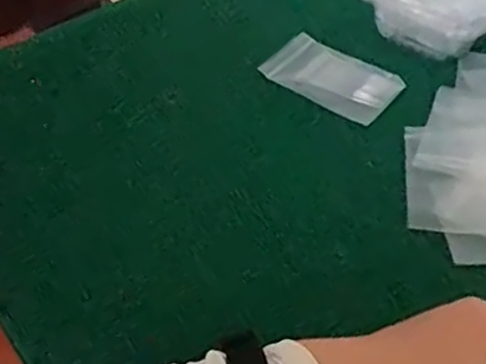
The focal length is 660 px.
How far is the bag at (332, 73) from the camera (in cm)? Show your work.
Opposite edges: (275, 52), (389, 104)
Physical span ≈ 12.1 cm
Span in pixels = √((389 − 275)² + (104 − 52)²) = 125 px
Depth = focal length × physical span / span in pixels = 660 × 12.1 / 125 = 63.9 cm
